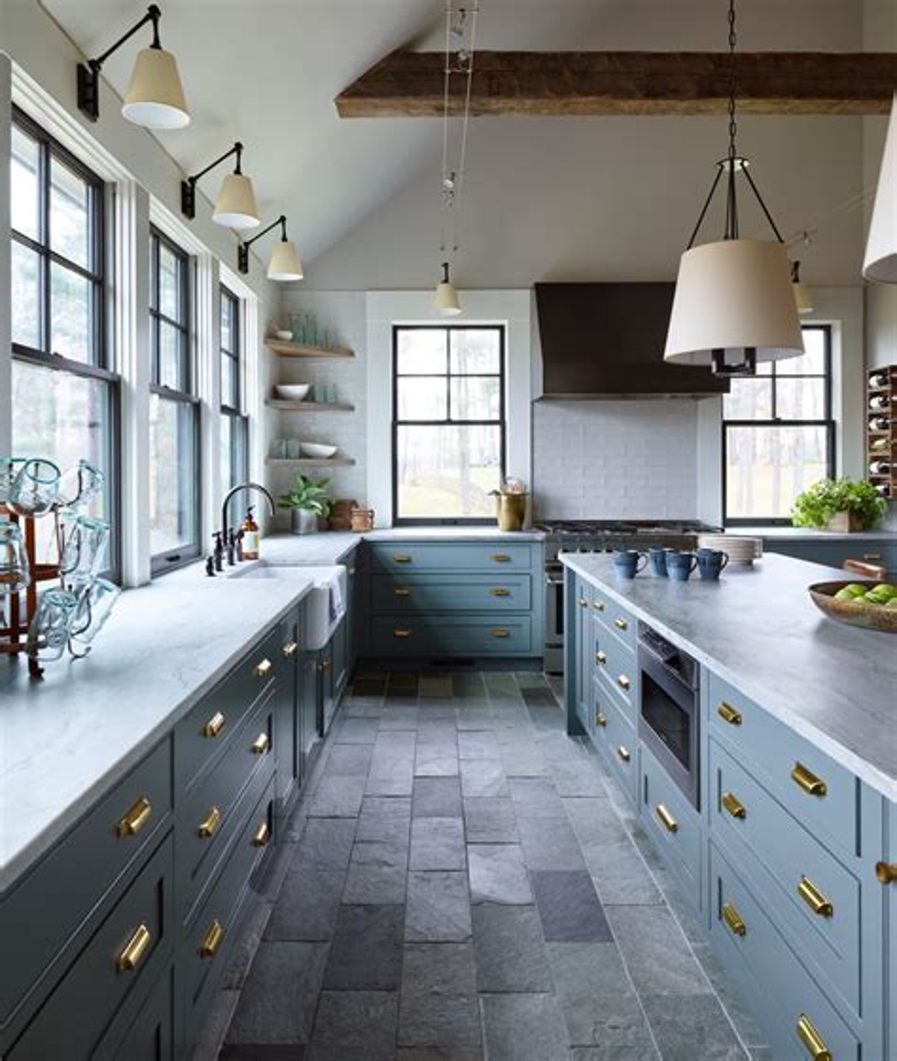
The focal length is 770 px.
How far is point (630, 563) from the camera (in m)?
3.15
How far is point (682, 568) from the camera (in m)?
3.09
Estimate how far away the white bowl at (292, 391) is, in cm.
559.0
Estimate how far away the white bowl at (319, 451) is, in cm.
570.7
